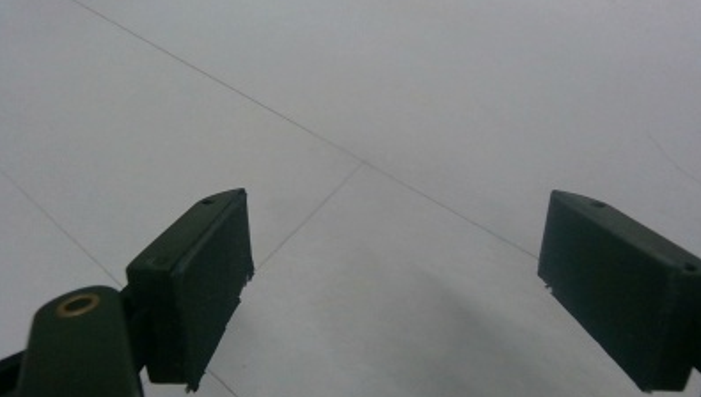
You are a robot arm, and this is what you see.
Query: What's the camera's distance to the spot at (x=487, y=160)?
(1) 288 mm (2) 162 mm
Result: (2) 162 mm
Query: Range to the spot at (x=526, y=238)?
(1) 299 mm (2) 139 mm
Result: (2) 139 mm
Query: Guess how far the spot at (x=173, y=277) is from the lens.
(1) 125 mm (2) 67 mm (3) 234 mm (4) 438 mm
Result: (2) 67 mm
